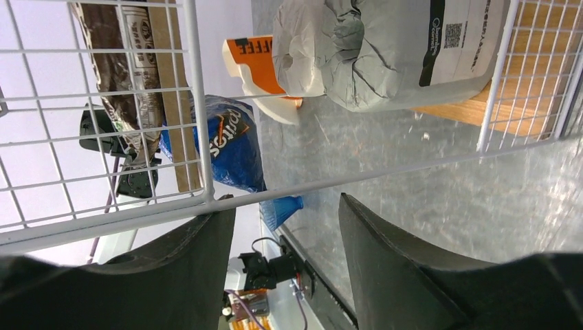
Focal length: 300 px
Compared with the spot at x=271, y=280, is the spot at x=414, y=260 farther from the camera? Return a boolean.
False

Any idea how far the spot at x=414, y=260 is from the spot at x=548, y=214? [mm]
228

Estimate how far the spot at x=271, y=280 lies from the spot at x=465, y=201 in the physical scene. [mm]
544

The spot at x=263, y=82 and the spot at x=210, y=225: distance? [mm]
482

